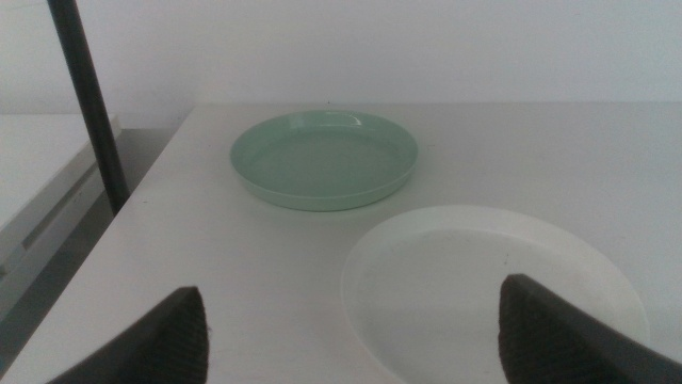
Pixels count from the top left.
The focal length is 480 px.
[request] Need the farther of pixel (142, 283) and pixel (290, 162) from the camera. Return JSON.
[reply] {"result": "pixel (290, 162)"}
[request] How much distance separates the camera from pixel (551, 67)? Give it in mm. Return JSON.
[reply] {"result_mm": 607}
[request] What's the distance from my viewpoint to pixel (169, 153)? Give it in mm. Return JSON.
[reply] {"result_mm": 543}
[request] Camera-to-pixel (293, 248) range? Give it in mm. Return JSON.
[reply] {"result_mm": 394}
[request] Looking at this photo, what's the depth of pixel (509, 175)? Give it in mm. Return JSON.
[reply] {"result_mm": 482}
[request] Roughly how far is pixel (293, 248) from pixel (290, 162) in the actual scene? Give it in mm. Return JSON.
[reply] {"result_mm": 141}
